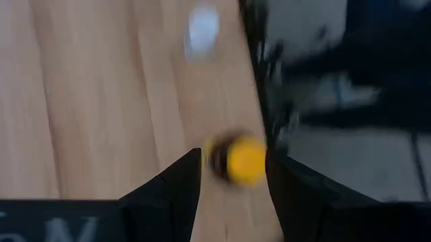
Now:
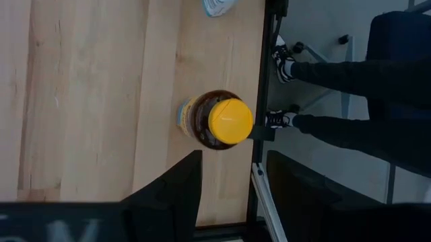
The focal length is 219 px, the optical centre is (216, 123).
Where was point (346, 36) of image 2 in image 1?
[323, 27]
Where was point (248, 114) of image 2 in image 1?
[260, 147]
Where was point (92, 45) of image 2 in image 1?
[104, 117]
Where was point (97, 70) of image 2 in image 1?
[113, 138]
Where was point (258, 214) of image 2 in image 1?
hidden
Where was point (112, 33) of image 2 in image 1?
[118, 102]
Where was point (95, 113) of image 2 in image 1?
[120, 178]
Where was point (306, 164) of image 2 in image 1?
[324, 158]
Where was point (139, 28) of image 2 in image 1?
[140, 90]
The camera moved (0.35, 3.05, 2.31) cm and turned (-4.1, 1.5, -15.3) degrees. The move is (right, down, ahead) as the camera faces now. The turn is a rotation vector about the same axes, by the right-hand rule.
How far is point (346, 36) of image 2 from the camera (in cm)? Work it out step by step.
Match in image 1: (323, 27)
Lens distortion: small
Without the rotation = (323, 27) rotated by (4.1, -1.5, 15.3) degrees = (343, 41)
Parallax in y = 41 − 36 = 5 px, too small to triangulate
Depth ≈ 149.9 cm
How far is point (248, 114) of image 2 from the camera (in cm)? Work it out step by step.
Match in image 1: (260, 147)
Lens distortion: small
Without the rotation = (260, 147) rotated by (4.1, -1.5, 15.3) degrees = (248, 141)
Parallax in y = 141 − 114 = 27 px
Pixels from centre = 141 − 123 = 18 px
Depth = (focal length × move down − pixels from centre × move ahead) / parallax = (219 × 3.05 − 18 × 2.31) / 27 = (667.95 − 41.58) / 27 = 626.37 / 27 = 23.2 cm
